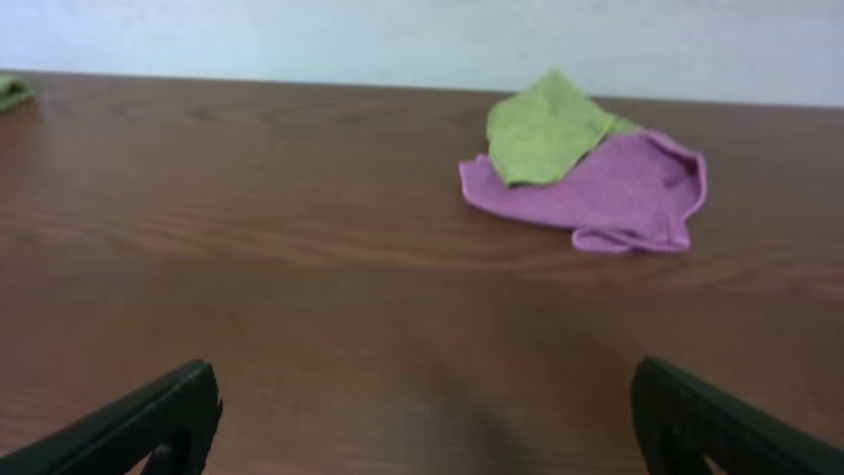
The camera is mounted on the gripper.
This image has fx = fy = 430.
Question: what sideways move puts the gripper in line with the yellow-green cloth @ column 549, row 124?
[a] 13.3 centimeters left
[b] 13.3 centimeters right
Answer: b

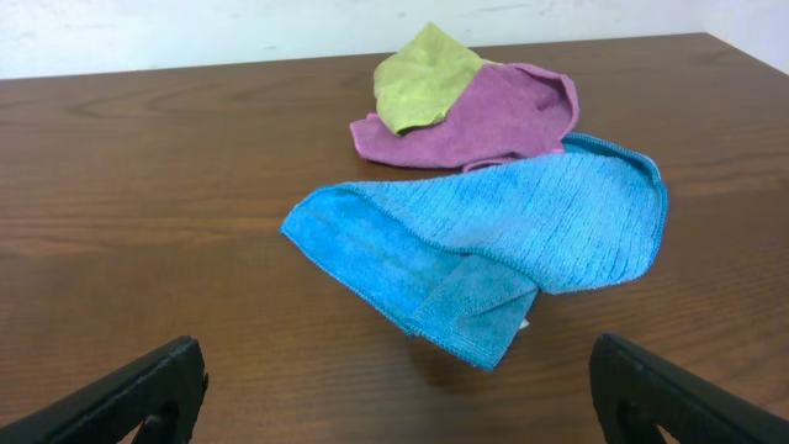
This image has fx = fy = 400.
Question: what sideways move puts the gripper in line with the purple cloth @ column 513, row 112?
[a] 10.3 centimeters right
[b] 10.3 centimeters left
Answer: a

